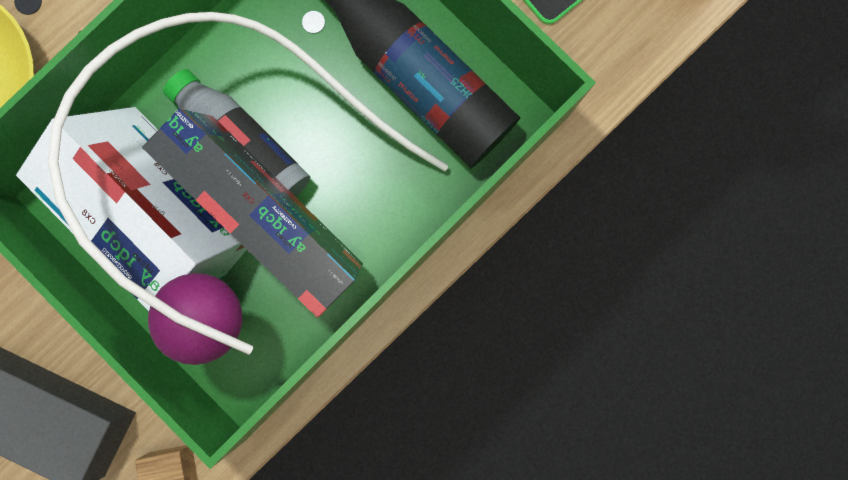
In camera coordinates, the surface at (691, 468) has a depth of 133.1 cm.
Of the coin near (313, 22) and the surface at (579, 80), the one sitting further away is the coin near (313, 22).
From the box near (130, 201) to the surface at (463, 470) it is 86.8 cm.
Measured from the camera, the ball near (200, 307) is 57.6 cm away.
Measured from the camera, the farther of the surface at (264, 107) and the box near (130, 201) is the surface at (264, 107).
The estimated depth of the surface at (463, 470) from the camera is 133.0 cm.
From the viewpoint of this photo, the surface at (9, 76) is 73.3 cm away.
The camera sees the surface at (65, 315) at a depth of 60.3 cm.
